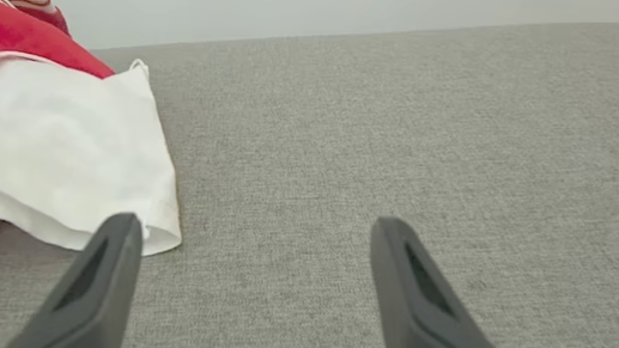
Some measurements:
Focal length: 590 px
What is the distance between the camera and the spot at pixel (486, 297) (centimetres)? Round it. 22
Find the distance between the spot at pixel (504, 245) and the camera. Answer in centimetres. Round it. 23
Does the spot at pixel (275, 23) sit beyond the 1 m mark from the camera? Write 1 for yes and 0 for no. 0
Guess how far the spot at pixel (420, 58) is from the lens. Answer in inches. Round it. 15
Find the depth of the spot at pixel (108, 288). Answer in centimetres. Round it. 9
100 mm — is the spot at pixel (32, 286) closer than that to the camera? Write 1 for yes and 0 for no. 0
